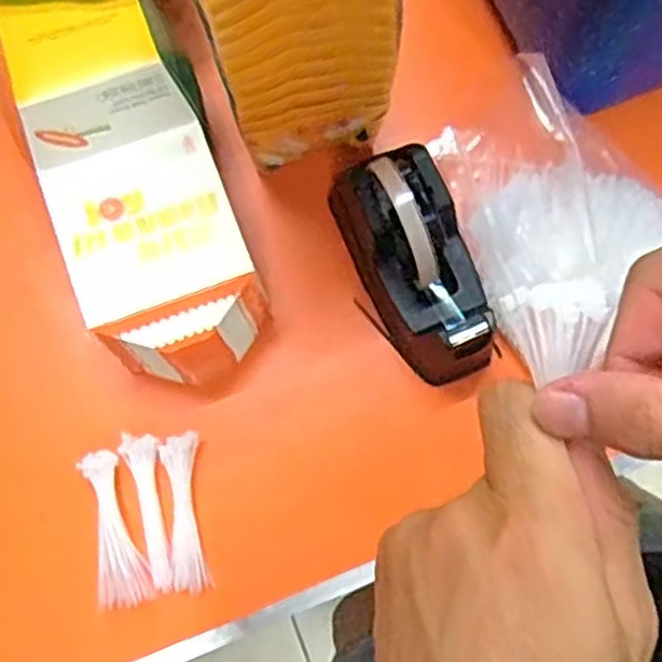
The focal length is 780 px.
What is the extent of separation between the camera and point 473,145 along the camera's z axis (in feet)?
1.894

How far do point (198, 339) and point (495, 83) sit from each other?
0.292 meters

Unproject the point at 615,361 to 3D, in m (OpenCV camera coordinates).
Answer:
(0.077, 0.008, 0.210)

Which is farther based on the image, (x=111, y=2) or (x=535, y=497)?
(x=111, y=2)

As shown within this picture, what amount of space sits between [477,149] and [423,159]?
0.301 feet

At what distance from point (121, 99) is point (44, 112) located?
4.6cm

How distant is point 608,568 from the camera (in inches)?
8.05

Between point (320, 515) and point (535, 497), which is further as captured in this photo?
point (320, 515)

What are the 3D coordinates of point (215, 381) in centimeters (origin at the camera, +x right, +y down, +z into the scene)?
(-7.9, 3.4, 53.0)

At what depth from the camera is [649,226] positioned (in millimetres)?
526

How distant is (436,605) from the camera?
0.206m

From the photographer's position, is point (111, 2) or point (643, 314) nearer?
point (643, 314)

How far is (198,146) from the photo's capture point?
0.503 meters

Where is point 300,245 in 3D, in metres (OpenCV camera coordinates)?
(-0.022, -0.061, 0.557)

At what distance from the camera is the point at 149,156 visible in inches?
19.60

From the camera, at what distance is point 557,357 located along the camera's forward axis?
0.210 meters

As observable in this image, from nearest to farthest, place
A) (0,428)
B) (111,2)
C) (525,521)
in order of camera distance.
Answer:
1. (525,521)
2. (111,2)
3. (0,428)

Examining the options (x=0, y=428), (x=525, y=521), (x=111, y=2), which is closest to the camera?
(x=525, y=521)

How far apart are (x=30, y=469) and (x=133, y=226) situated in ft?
0.649

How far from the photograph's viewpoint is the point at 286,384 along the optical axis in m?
0.540

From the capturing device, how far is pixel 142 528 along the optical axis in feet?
1.674

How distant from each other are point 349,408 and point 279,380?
2.08 inches
